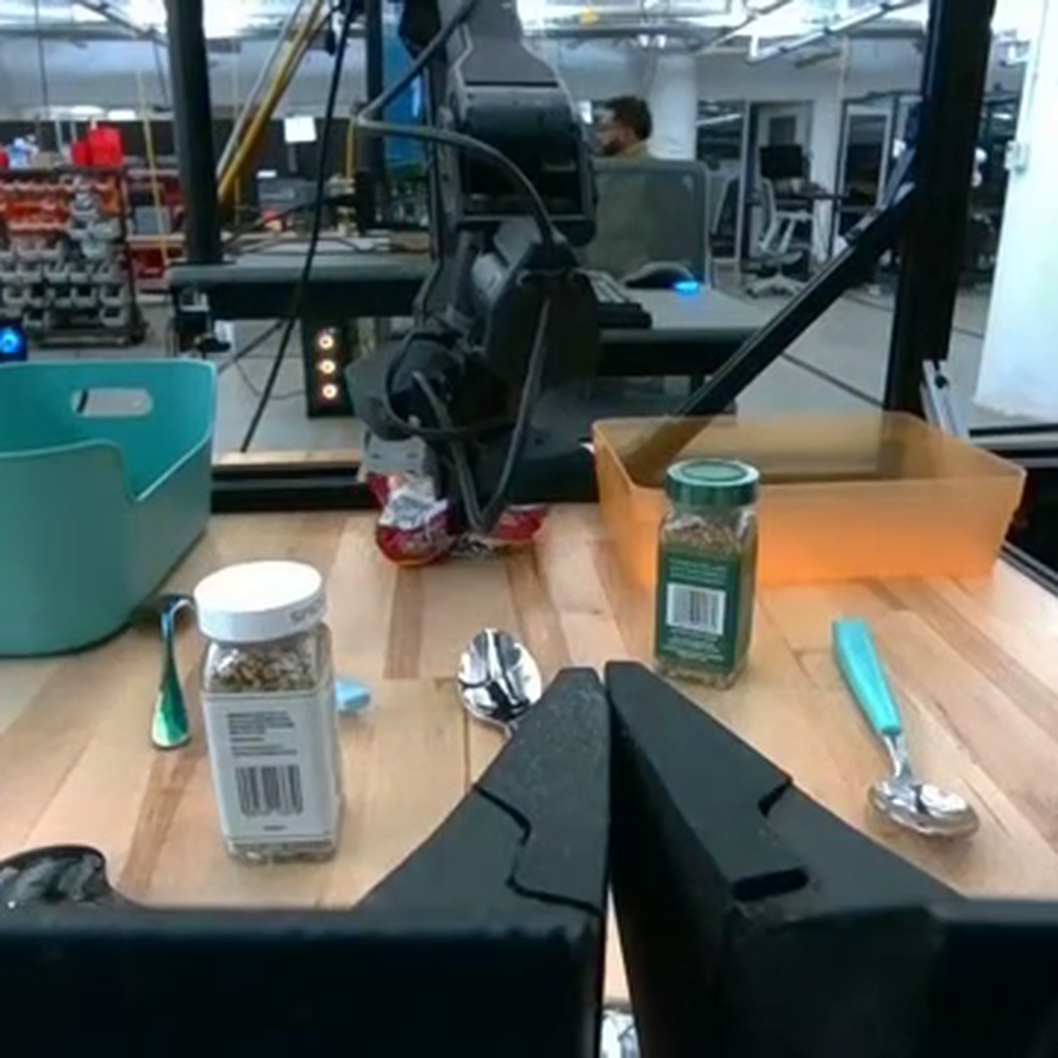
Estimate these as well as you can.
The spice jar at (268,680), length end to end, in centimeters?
11.2 centimeters.
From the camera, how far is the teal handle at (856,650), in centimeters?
48.4 centimeters.
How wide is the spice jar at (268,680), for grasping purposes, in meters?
0.046 meters.
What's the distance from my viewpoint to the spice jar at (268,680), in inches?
13.1 inches.
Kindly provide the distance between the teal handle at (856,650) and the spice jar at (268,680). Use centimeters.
30.1 centimeters.
